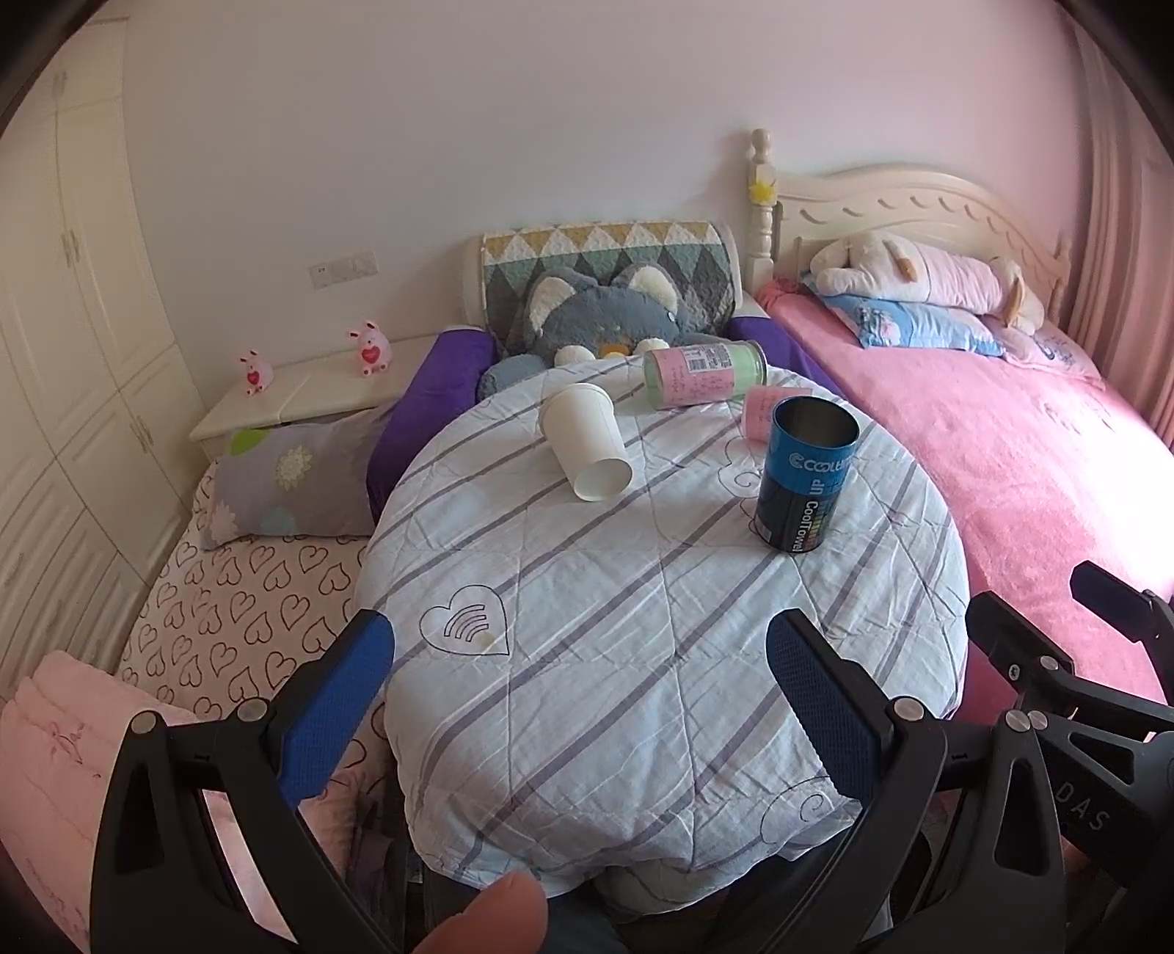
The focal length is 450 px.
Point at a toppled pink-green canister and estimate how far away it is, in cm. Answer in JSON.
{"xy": [704, 375], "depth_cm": 46.5}
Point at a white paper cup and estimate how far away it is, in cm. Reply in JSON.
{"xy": [587, 445], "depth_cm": 37.7}
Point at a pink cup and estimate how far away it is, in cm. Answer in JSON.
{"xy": [759, 413], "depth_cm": 41.5}
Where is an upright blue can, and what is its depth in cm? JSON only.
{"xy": [807, 485], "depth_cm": 28.5}
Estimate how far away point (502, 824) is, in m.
0.231
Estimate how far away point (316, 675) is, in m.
0.077
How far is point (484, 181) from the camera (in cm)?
108.3
